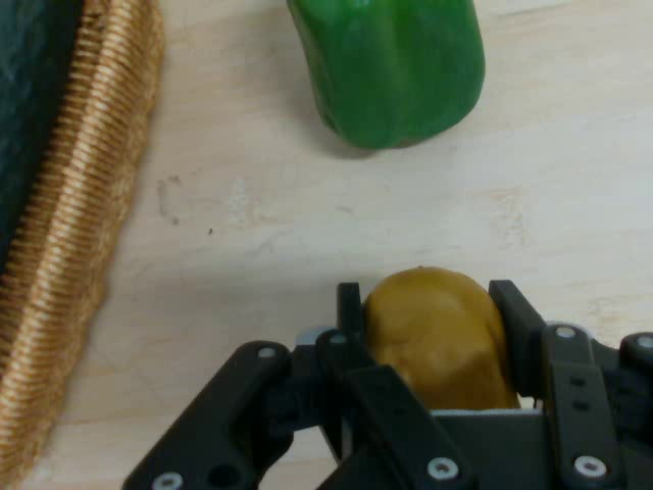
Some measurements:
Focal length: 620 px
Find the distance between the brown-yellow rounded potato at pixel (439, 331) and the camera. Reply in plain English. Its depth is about 16.6 cm.
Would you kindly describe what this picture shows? A black gripper holds a rounded brownish-yellow object over a pale wooden surface, with what looks like a green bell pepper at the top and a woven basket holding something dark green on the left.
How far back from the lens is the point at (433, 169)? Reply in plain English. It's roughly 25.5 cm from the lens.
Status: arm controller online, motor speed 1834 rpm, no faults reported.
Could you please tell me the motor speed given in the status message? 1834 rpm
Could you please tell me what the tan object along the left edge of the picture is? It is a woven basket.
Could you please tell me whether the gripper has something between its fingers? Yes, there is a rounded object between the gripper's fingers.
